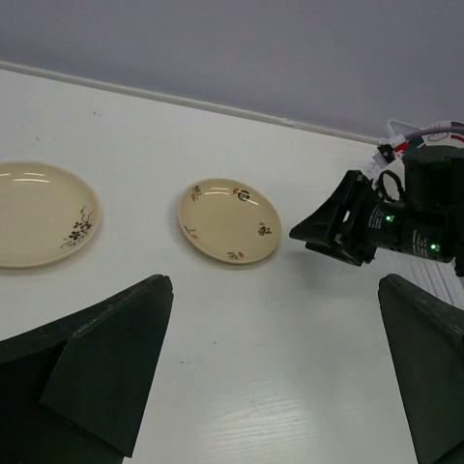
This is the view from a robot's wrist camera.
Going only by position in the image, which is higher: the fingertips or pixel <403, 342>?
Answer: In the image, the fingertips appear higher than pixel <403, 342>.
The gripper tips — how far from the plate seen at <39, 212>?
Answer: Measured from the fingertips, the plate seen at <39, 212> is 409mm away.
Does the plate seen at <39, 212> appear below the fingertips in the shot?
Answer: No.
